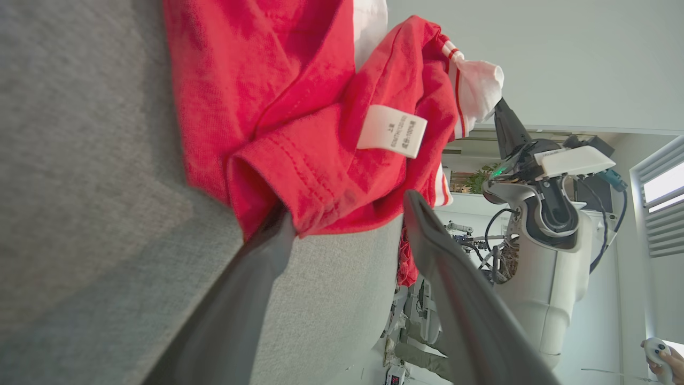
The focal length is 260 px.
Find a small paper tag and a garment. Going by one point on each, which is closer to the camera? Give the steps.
Small paper tag: pixel (393, 130), depth ~ 11.9 cm
Garment: pixel (274, 95), depth ~ 8.8 cm
Comparison: 8.8 < 11.9
Closer to the camera: garment
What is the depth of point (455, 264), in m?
0.071
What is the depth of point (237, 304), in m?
0.063
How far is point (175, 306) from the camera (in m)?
0.090
